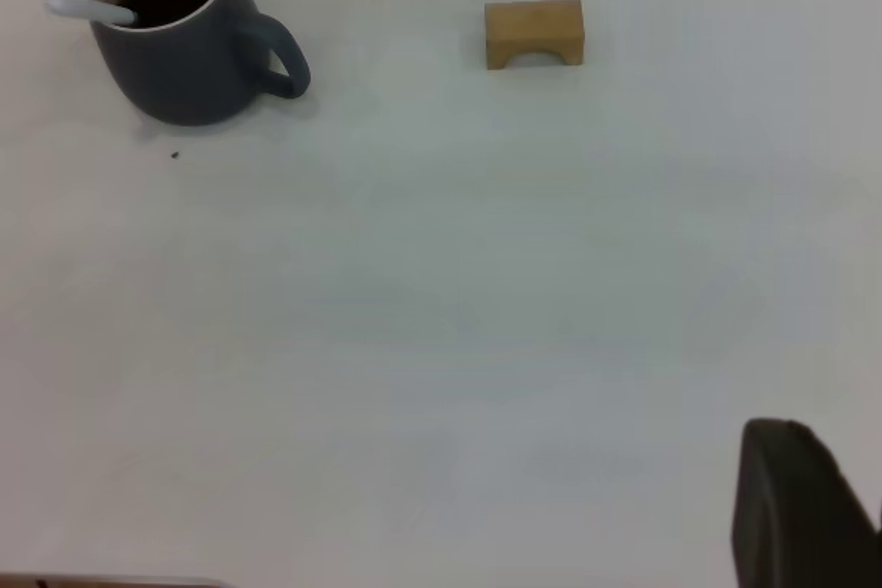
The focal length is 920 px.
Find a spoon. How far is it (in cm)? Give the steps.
Position in the image: (63, 5)
Edge pixels: (45, 2), (136, 17)
Apparent span = √((136 - 45)² + (17 - 2)²) = 92 px
Physical span ≈ 4.7 cm
Depth = focal length · physical span / apparent span = 920 · 4.7 / 92 = 47.0 cm
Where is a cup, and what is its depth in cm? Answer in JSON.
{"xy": [191, 70], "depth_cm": 53.0}
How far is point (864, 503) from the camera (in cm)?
45.0
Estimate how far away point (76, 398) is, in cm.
48.8
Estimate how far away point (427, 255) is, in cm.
52.3
